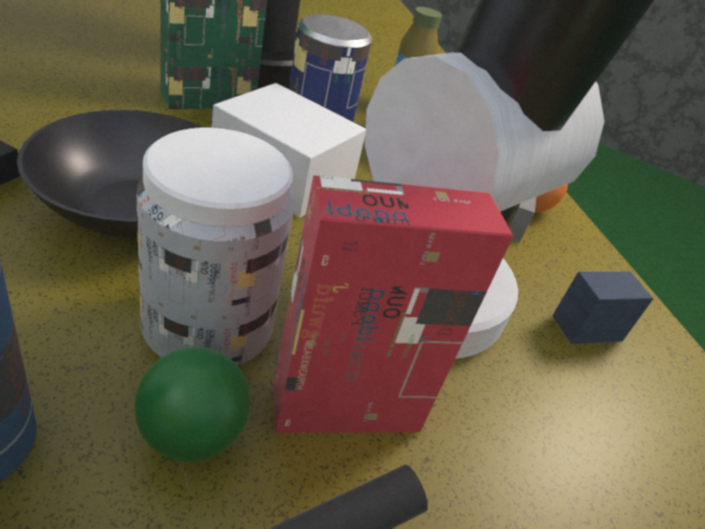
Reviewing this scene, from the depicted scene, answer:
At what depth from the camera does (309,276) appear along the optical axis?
27.2 cm

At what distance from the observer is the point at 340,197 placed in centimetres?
26.7

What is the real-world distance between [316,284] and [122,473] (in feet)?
0.492

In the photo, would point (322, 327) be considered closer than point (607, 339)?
Yes

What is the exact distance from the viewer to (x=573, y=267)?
0.547 m

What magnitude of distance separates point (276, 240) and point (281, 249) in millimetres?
15

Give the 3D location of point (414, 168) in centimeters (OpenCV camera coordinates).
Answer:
(3.7, -5.8, 35.8)

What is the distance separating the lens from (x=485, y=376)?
0.419 m

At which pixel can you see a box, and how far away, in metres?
(382, 302), 0.290 metres

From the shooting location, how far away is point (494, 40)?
0.310 meters

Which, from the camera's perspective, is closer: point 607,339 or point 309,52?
point 607,339

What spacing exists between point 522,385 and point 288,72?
0.457m

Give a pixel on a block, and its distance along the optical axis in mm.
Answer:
(601, 307), 440 mm

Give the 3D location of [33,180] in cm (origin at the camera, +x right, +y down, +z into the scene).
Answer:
(-23.0, -6.1, 42.9)

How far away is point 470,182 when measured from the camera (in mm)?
329

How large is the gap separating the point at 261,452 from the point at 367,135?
20.4cm

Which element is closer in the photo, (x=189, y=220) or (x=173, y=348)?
(x=189, y=220)

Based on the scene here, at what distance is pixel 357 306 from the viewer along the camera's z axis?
0.947ft

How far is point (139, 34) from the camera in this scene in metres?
0.744
